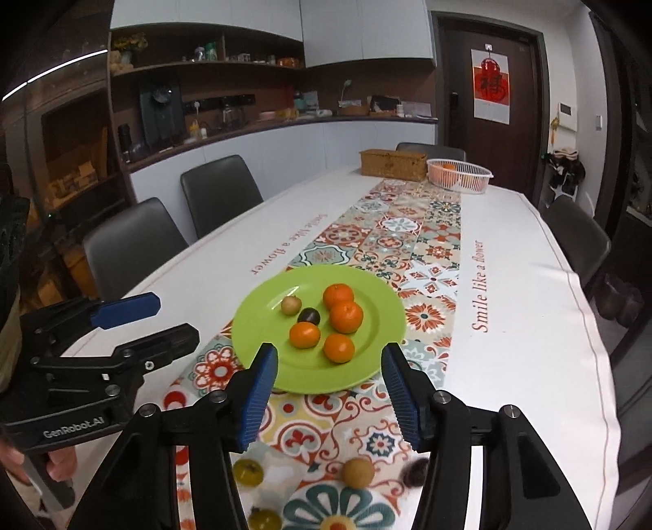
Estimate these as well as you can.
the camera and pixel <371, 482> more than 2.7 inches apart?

yes

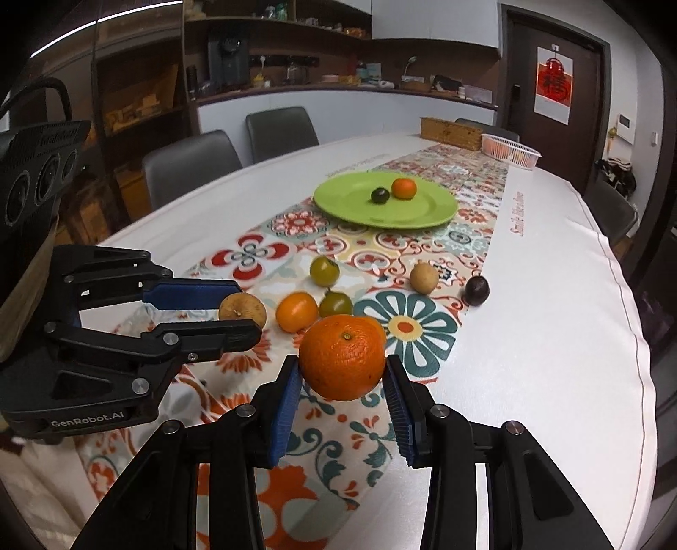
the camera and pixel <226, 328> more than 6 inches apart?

no

